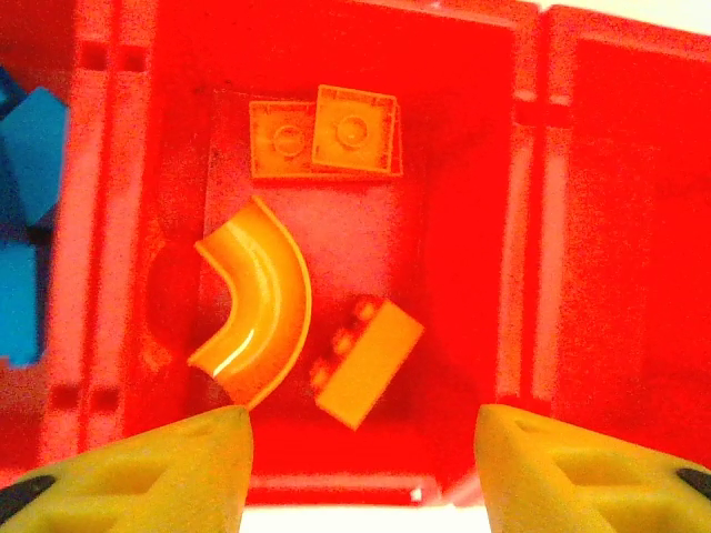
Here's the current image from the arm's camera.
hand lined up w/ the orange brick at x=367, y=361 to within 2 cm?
no
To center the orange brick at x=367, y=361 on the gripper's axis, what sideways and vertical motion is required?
0.002 m to the right, 0.033 m down
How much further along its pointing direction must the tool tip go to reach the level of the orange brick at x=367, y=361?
approx. 0.065 m
